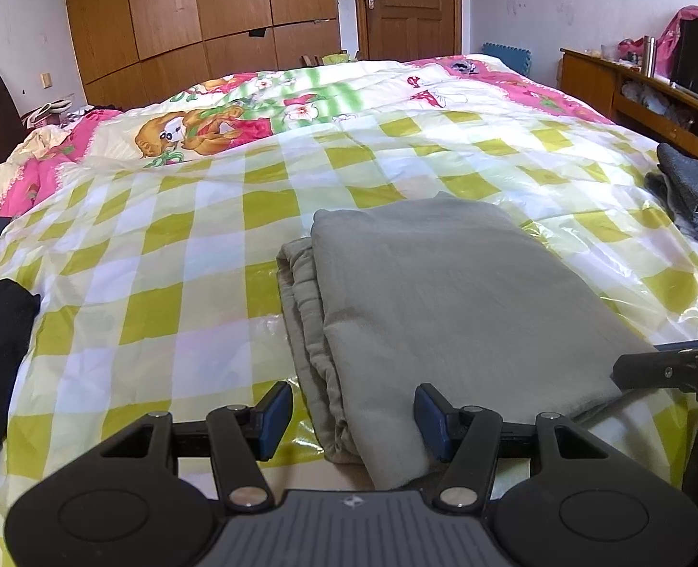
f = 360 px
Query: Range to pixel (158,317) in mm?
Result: 249 mm.
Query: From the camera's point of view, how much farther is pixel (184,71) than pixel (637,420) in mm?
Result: 1608 mm.
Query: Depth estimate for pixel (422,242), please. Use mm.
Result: 223 mm.
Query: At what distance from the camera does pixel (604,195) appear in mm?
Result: 360 mm.
